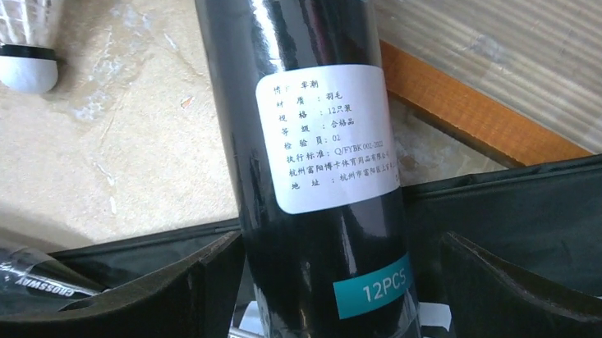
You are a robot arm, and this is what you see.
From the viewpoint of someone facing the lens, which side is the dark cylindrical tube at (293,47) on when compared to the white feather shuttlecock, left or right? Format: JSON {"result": "left"}
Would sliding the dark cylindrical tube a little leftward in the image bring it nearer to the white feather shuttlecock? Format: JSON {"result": "yes"}
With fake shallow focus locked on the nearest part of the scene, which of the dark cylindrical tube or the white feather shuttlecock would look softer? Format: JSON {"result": "the white feather shuttlecock"}
